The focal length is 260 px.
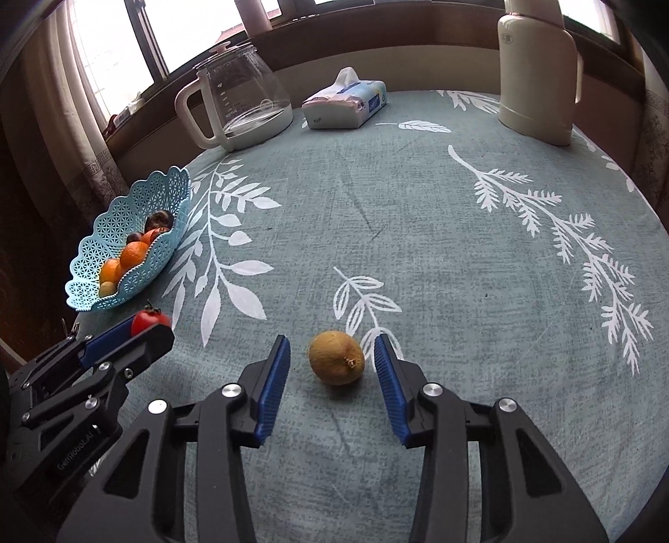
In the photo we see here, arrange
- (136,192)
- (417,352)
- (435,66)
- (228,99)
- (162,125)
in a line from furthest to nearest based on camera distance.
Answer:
(162,125)
(435,66)
(228,99)
(136,192)
(417,352)

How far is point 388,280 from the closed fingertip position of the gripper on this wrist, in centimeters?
5.6

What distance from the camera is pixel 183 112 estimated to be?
0.305 metres

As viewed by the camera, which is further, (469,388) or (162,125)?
(162,125)

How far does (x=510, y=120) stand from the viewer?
0.813 feet

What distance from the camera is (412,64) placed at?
40.2 cm

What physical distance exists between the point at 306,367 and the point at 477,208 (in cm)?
17.0

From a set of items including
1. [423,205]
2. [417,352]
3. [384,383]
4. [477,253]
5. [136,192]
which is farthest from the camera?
[136,192]

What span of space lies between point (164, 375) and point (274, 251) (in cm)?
13.1

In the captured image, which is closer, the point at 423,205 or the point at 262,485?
the point at 262,485

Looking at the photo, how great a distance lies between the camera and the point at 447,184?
0.658 ft

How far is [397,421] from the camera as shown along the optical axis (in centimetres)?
7.1

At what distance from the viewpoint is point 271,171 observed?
0.286m

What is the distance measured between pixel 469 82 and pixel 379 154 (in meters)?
0.427

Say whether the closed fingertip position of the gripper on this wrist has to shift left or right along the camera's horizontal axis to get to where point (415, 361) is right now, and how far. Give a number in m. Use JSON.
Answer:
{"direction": "right", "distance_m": 0.042}

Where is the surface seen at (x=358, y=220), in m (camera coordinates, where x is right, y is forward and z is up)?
(0.020, 0.199, 0.043)

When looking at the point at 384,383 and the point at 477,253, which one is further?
the point at 477,253

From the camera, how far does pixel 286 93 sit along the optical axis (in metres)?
0.383

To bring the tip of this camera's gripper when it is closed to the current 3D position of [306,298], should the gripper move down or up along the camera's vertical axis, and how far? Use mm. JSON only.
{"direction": "up", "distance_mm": 21}

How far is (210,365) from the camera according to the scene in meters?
0.149

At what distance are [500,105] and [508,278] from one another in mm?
321

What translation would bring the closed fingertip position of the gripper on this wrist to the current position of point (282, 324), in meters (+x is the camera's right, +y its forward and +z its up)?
(-0.032, 0.030, 0.006)

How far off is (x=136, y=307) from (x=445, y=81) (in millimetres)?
685

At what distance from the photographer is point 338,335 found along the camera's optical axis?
122 millimetres

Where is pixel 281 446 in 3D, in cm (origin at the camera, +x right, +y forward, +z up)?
(-2.6, 10.8, -8.6)

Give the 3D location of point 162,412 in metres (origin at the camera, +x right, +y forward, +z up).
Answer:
(-0.054, 0.060, -0.044)

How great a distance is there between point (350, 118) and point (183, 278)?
295 millimetres
